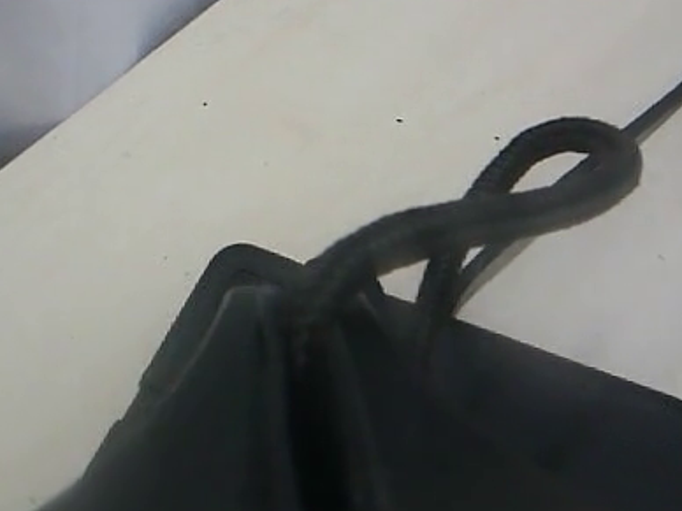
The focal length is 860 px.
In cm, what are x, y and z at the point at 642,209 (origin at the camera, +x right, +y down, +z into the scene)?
(12.5, -2.0, 37.1)

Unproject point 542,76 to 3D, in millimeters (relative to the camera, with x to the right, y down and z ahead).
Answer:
(97, -87, 419)

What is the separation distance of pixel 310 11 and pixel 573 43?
14.1 cm

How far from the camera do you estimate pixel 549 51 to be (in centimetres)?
42.7

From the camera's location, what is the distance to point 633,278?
35.5 cm

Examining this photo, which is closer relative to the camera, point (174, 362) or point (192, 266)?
point (174, 362)

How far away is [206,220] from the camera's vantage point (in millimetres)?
401

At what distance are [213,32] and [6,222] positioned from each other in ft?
0.498

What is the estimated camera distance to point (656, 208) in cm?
37.1

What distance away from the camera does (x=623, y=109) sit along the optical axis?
0.402 meters

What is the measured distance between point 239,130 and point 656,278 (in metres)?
0.202

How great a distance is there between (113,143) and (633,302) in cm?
25.7

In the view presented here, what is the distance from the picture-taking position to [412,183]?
39.5 centimetres

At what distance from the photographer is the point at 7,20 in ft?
1.282

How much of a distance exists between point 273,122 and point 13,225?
137mm

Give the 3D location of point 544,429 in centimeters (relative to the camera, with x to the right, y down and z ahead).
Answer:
(6.0, 5.1, 26.9)

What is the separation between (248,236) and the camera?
392mm

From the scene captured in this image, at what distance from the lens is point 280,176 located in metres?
0.408

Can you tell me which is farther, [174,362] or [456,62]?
[456,62]

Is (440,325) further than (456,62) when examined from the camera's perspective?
No
